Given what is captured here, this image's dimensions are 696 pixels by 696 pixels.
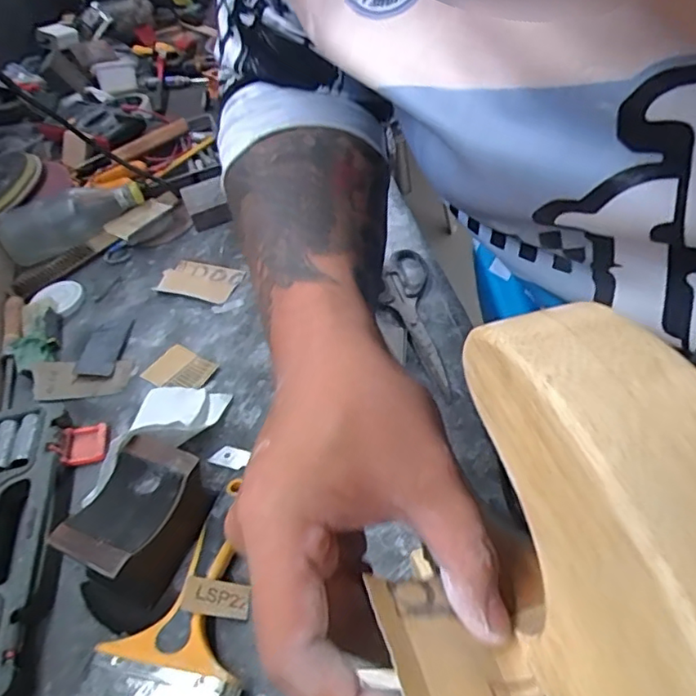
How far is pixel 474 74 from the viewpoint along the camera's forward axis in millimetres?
166

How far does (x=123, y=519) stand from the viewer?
15.52 inches

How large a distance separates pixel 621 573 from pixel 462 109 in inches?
5.08

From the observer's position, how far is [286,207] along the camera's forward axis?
276 millimetres

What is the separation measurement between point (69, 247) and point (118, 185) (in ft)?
0.322

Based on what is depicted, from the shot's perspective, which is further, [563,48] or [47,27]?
[47,27]

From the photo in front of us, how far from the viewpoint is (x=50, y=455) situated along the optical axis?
477 millimetres

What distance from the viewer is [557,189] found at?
0.162 metres

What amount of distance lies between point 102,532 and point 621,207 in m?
0.368

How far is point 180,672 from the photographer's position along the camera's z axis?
1.146 ft

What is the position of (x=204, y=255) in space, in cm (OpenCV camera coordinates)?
(-17.0, -11.0, 69.0)

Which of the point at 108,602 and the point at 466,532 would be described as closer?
the point at 466,532

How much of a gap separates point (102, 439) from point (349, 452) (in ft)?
1.245

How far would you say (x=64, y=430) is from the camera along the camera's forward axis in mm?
506

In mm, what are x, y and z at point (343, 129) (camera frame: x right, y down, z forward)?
(-2, -115, 307)

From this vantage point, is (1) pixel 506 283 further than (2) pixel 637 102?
Yes

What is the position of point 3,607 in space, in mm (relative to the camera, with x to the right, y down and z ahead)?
(-231, 174, 390)

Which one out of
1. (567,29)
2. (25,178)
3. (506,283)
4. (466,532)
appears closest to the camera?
(567,29)

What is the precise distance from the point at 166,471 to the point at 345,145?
0.837 ft

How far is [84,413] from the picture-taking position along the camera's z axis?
53.6 centimetres

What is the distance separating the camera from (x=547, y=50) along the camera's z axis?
0.487 feet

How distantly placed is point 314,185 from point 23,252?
546 millimetres

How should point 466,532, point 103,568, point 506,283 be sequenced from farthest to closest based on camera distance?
point 103,568
point 506,283
point 466,532
